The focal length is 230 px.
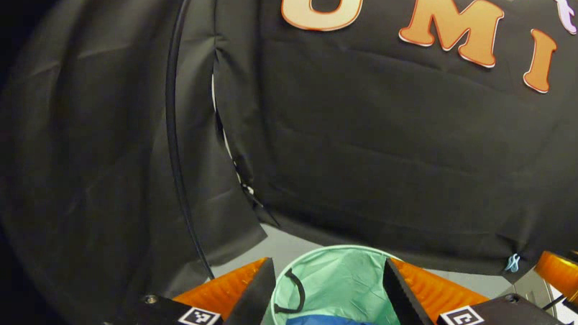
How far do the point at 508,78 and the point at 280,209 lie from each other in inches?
45.94

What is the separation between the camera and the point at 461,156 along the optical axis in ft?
2.09

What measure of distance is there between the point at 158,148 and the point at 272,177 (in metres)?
0.53

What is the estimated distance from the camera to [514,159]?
0.53m

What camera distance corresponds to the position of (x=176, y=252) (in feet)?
2.58

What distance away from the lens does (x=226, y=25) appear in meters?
0.69

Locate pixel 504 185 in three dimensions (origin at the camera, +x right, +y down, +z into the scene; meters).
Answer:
(0.808, 0.108, 0.584)

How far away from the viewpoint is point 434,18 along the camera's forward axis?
475 millimetres

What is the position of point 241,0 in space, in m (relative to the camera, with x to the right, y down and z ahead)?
(-0.214, -0.670, 0.636)

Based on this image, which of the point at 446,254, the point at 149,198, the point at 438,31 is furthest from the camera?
the point at 446,254

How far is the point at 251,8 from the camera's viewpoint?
0.66 metres

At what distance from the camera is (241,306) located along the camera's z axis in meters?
0.10

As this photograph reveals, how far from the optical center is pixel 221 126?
0.92m

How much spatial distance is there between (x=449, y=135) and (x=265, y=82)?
697 mm

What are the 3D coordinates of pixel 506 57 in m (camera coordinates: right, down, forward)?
(0.680, -0.401, 0.410)

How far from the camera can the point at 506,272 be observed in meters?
0.67

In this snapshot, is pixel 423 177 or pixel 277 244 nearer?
pixel 423 177

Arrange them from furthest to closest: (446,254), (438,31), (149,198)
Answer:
(446,254)
(149,198)
(438,31)

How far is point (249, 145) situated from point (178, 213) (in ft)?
1.44

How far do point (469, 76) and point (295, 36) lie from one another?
617 millimetres

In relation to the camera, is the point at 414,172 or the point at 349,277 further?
the point at 414,172

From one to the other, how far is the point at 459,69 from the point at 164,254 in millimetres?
1280

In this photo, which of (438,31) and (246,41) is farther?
(246,41)
